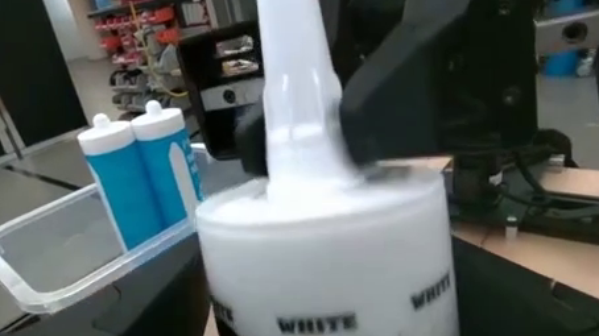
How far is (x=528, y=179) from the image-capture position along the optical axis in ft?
1.781

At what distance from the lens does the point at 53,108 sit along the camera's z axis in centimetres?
424.9

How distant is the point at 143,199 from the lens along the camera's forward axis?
0.403 metres

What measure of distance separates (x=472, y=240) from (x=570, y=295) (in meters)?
0.459

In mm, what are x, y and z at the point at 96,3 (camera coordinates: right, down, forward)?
(-1462, -1188, 3031)

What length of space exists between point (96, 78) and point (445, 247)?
4982mm

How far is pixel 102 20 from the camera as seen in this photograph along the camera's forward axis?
309.1 cm

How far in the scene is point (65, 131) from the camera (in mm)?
4358

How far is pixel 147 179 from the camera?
40.2 cm

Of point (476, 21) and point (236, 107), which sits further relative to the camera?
point (236, 107)

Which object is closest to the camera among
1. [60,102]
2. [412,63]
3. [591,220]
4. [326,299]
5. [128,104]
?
[326,299]

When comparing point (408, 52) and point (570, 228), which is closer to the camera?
point (408, 52)

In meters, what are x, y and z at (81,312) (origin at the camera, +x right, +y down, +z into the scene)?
(-0.033, 0.022, 0.062)

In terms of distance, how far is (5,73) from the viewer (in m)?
3.905

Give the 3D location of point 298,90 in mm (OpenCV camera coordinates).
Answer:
(0, -14, 79)

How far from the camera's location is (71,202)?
432 millimetres

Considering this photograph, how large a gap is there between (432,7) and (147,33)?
2.957m

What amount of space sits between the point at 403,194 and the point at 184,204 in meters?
0.363

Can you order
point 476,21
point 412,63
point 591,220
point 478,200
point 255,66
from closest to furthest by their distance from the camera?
point 412,63 → point 476,21 → point 255,66 → point 591,220 → point 478,200

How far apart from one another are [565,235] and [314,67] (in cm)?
49.9

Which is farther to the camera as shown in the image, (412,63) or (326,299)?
(412,63)

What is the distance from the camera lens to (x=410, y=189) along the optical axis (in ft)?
0.246

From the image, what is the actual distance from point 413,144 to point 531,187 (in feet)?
1.687
